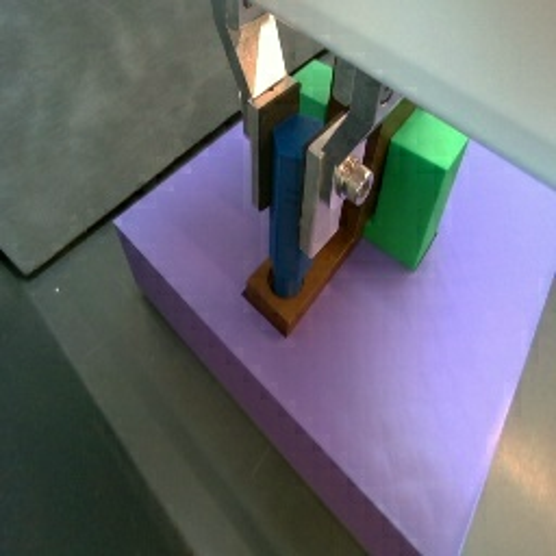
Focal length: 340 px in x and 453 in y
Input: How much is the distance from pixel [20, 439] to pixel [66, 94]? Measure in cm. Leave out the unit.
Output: 21.1
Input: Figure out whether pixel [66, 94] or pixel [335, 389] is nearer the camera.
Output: pixel [335, 389]
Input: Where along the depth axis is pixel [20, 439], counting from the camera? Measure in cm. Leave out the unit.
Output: 20.9
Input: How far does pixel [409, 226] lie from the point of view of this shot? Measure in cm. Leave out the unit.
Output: 18.6
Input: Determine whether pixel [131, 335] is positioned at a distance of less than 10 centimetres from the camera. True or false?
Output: false
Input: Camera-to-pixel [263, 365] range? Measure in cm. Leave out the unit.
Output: 17.1
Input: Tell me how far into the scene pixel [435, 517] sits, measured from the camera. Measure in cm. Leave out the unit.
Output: 13.6
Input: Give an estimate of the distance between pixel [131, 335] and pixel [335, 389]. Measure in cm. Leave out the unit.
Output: 15.6
